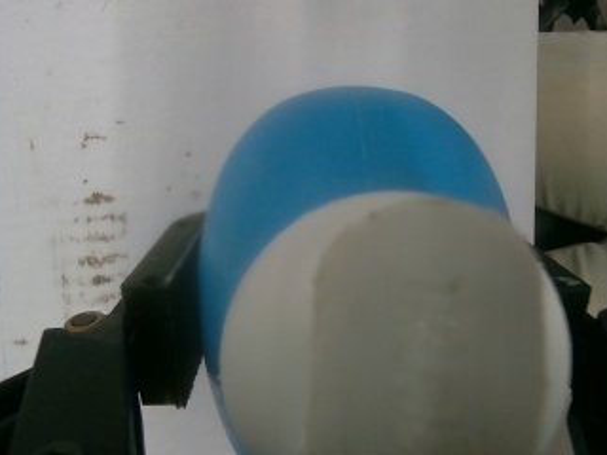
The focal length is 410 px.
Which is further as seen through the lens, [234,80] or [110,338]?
[234,80]

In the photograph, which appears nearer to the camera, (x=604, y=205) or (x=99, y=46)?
(x=99, y=46)

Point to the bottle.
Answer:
(348, 160)

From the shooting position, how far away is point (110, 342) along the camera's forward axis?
0.223 ft

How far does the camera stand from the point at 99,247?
8.86 inches

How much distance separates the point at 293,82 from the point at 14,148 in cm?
15.8

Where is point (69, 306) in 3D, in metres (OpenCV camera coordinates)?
(-0.132, 0.044, 0.227)

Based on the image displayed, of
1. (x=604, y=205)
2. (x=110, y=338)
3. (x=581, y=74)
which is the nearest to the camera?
(x=110, y=338)

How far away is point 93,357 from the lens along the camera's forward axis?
2.54 inches

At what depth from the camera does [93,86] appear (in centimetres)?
22.0

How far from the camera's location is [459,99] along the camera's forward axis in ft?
0.718

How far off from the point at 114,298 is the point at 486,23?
0.249m

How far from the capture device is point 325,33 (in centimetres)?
21.7

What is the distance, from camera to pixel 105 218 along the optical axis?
22.4 cm

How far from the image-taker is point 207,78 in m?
0.219

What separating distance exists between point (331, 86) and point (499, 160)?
0.321ft

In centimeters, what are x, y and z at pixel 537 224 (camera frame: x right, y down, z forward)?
(24.5, -0.3, 43.5)

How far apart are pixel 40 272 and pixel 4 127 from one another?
0.269 feet
